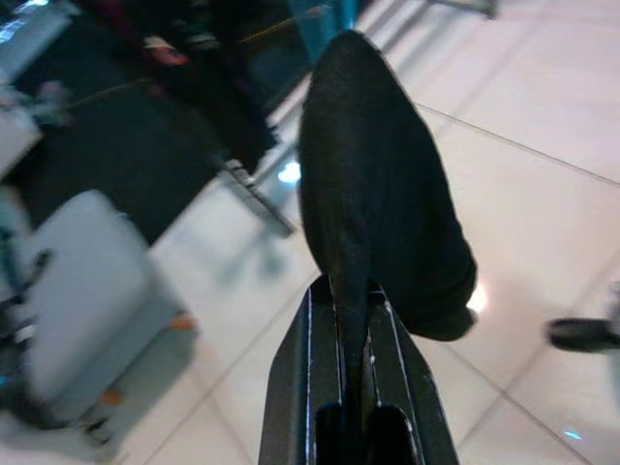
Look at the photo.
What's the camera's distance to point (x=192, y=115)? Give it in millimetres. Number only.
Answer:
986
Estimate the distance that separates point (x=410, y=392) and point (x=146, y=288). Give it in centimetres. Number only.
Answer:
96.8
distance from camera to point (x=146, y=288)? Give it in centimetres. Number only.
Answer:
93.6
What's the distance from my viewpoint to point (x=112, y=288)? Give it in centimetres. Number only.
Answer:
94.8
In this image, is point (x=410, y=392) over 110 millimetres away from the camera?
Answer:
No
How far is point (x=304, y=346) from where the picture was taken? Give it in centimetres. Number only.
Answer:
7.5
